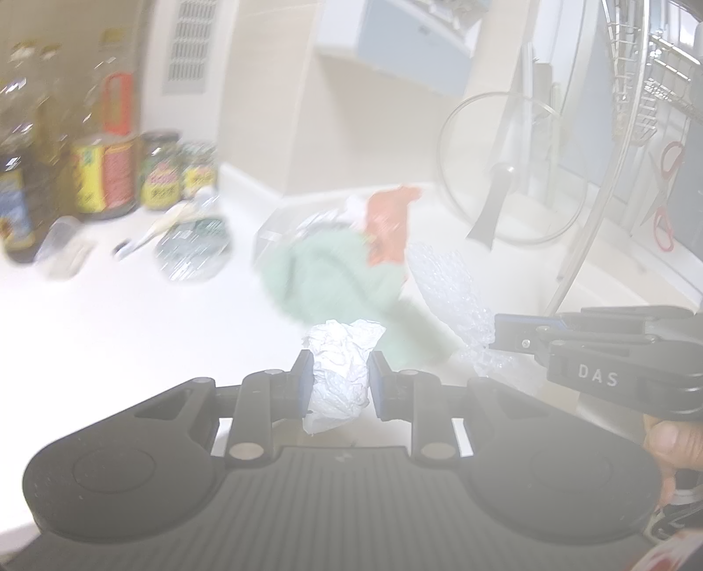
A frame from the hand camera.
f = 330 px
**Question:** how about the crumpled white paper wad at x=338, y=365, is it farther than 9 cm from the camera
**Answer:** Yes.

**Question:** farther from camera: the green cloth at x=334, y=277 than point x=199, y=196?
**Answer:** No.

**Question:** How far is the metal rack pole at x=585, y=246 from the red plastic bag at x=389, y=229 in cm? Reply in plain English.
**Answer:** Roughly 27.1 cm.

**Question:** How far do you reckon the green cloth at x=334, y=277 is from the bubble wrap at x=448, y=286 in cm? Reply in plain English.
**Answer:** About 13.8 cm.

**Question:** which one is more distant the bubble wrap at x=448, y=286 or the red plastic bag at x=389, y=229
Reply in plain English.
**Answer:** That's the red plastic bag.

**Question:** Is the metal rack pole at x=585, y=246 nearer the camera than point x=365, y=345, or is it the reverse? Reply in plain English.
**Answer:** The closer one is point x=365, y=345.

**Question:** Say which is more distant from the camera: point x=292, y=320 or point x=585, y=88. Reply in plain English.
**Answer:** Point x=585, y=88 is further away.

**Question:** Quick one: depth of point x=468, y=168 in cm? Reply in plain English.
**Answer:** 70.1 cm from the camera.

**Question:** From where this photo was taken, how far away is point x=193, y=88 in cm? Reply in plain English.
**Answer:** Roughly 44.8 cm from the viewpoint.

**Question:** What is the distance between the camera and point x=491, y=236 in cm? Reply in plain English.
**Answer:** It's roughly 60.6 cm from the lens.

